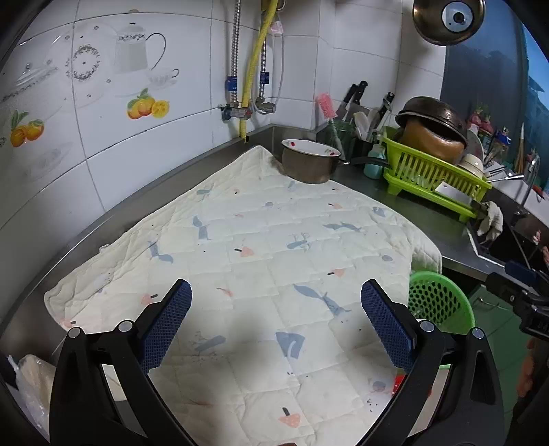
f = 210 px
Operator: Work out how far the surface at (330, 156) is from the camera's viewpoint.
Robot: 0.553m
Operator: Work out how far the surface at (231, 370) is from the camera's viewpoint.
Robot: 0.225m
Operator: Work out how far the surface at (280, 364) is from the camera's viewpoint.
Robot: 0.236m
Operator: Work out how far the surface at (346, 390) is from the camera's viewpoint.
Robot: 0.202m
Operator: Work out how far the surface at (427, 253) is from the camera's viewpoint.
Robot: 0.425m
